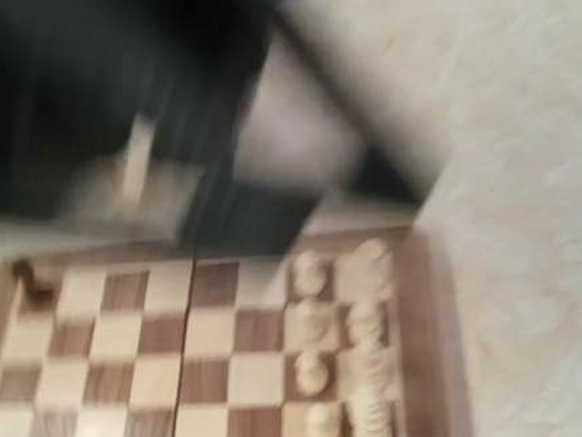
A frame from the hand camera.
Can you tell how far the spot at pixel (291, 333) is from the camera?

Roughly 373mm from the viewpoint.

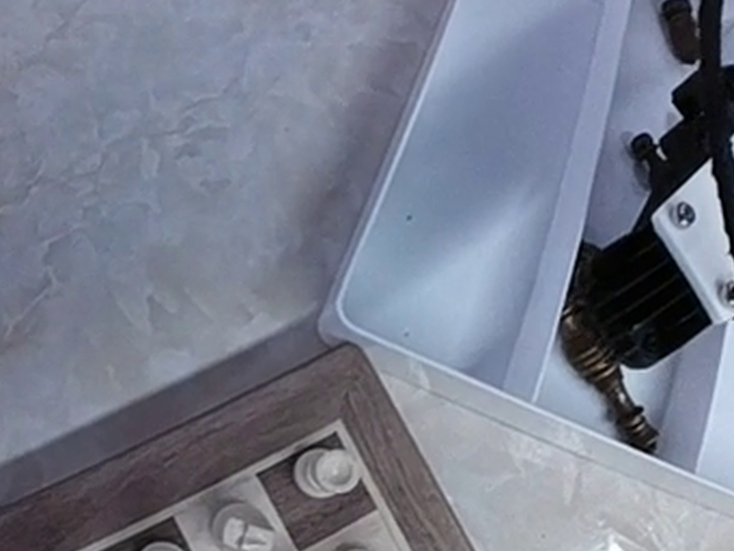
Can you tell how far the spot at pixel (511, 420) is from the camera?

Roughly 286mm from the viewpoint.

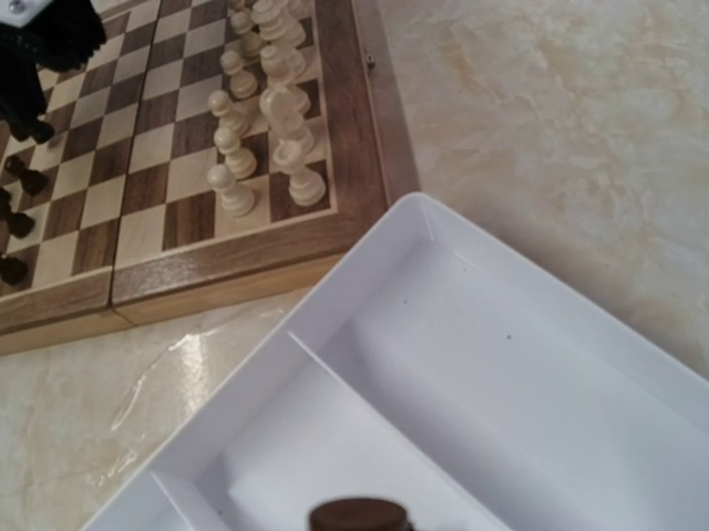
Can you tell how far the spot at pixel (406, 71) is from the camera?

Roughly 326mm from the viewpoint.

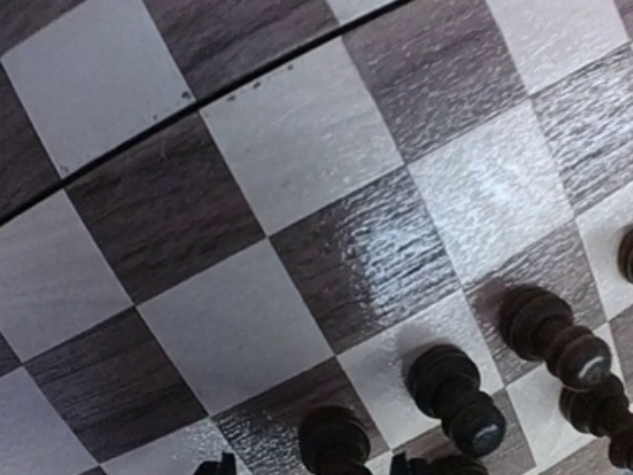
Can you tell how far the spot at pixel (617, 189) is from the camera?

Roughly 119mm from the viewpoint.

